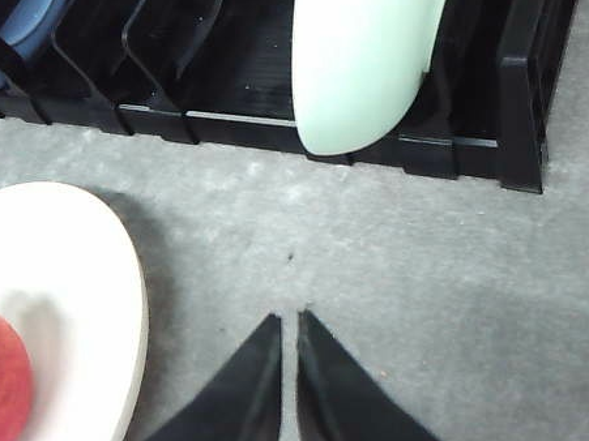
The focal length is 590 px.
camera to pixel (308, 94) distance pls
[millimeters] Looks like 158 mm.
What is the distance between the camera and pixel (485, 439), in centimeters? Looks like 20.3 cm.
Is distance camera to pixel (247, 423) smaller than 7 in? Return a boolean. True
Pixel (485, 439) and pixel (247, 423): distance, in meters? Just about 0.146 m.
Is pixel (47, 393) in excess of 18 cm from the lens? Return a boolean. True
